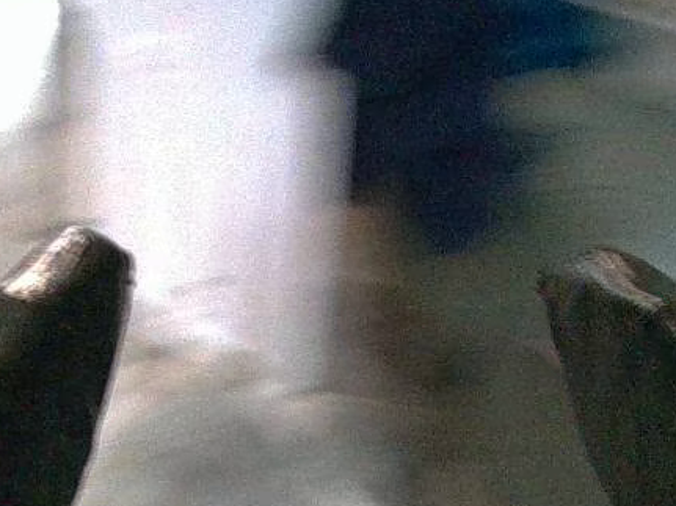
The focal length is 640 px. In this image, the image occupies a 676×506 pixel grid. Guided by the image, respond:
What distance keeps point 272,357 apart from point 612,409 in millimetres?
806

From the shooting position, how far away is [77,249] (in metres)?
0.09

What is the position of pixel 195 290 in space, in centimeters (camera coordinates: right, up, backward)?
(-19.7, -5.2, -86.3)

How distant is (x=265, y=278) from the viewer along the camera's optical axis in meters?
0.82

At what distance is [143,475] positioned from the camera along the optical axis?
91.3cm

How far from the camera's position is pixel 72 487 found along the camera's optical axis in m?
0.07

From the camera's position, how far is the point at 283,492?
3.073 ft

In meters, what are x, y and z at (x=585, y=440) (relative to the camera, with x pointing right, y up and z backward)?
(0.036, -0.027, -0.096)

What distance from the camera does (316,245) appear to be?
0.79m

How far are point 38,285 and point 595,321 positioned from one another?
0.240 feet

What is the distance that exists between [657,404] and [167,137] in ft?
2.66

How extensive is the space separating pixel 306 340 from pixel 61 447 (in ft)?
2.55

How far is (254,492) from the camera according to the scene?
3.046 feet

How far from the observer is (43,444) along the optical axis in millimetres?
68

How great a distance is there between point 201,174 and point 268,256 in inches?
5.32

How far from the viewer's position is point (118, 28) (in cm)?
80.7

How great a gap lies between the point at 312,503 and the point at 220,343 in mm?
275

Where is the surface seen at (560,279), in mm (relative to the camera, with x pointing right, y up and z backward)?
(35, -4, -103)
